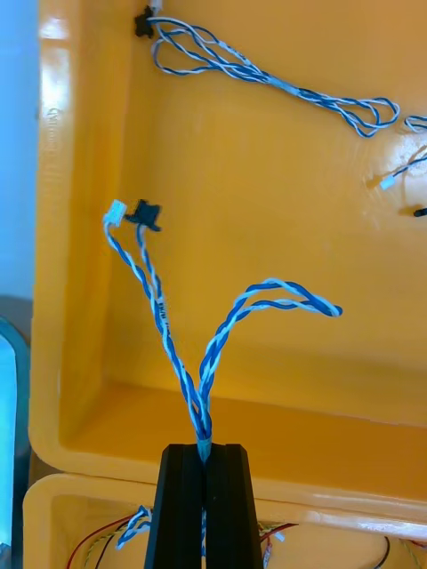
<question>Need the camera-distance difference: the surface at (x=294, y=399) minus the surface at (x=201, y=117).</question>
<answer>The depth offset of the surface at (x=294, y=399) relative to the surface at (x=201, y=117) is 5.6 cm.</answer>
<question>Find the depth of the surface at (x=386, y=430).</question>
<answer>The surface at (x=386, y=430) has a depth from the camera of 25.9 cm.</answer>
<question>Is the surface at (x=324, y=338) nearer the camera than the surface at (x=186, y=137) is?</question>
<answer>No</answer>
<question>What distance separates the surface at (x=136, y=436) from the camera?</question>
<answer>The surface at (x=136, y=436) lies at roughly 21.5 cm from the camera.</answer>
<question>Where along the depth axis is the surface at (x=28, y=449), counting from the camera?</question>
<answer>Relative to the camera, the surface at (x=28, y=449) sits at a depth of 24.5 cm.</answer>
